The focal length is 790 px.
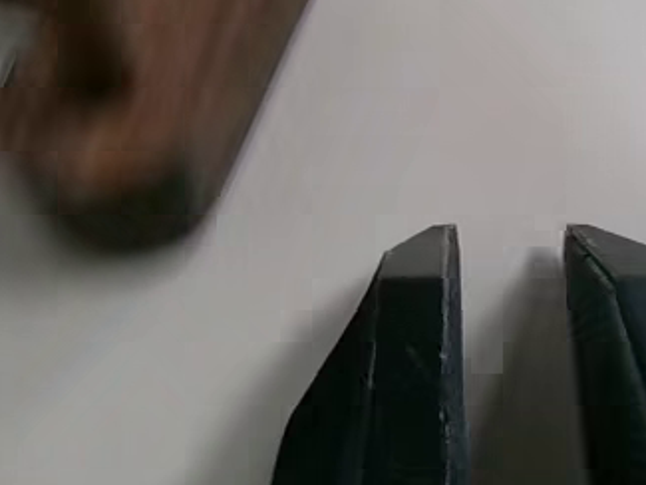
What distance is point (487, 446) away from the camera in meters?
0.09

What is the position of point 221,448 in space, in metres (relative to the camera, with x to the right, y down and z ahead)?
(-0.011, 0.023, 0.095)

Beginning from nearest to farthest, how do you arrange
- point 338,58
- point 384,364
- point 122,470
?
1. point 384,364
2. point 122,470
3. point 338,58

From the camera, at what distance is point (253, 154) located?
11.4 cm

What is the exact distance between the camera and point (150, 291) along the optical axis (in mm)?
104

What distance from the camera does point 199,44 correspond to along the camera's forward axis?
104mm

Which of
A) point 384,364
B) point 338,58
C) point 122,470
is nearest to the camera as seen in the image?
point 384,364

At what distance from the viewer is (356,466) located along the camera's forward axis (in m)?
0.06

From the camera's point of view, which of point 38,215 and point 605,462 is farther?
point 38,215

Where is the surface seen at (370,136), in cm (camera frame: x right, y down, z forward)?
(0.7, -1.6, 11.6)

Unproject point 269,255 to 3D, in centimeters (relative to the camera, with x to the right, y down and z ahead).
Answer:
(-0.7, 0.2, 10.6)

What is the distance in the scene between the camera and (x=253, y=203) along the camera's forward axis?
4.35 inches

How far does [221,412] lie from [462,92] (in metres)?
0.06

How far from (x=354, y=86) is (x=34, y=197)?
0.05 meters

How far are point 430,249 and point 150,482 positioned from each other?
4.1 centimetres

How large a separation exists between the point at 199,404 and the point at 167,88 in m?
0.04

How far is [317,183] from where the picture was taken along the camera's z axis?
0.11 m

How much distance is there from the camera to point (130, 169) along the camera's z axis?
9.5 centimetres

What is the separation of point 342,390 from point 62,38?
0.05m

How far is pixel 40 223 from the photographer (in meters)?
0.11

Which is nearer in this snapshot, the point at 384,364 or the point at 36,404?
the point at 384,364
